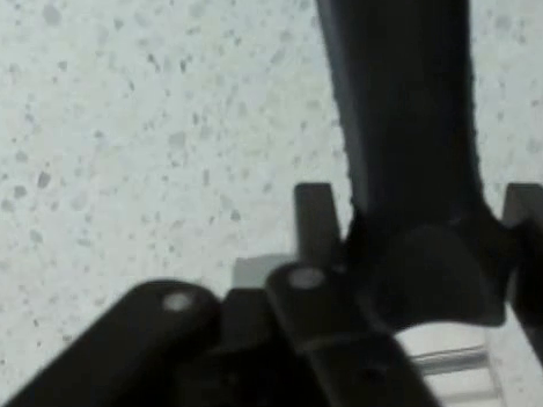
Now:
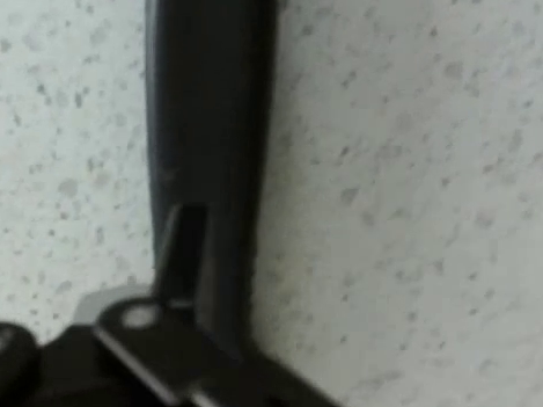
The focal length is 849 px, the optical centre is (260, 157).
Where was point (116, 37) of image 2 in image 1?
[213, 12]
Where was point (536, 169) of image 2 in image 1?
out of view
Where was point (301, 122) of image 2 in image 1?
hidden
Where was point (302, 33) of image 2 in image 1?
out of view
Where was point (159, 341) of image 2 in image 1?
on the gripper
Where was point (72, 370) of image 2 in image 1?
on the gripper
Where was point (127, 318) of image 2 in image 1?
on the gripper
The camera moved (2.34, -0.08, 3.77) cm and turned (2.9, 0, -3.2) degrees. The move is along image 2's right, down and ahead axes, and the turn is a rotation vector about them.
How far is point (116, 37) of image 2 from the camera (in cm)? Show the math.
Same point in image 1: (213, 12)
Lens distortion: small
Corrected for the turn = (213, 12) rotated by (-2.9, 0, 3.2) degrees = (220, 53)
Parallax in x = 220 - 116 = 104 px
Pixels from centre = 220 - 260 = -40 px
Depth = (focal length * move right - pixels from centre * move ahead) / parallax = (849 * 2.34 - (-40) * 3.77) / 104 = (1986.66 - (-150.8)) / 104 = 2137.46 / 104 = 20.6 cm
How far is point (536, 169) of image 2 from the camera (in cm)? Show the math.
Same point in image 1: out of view, so can't triangulate
Depth by eye ~ 21.0 cm
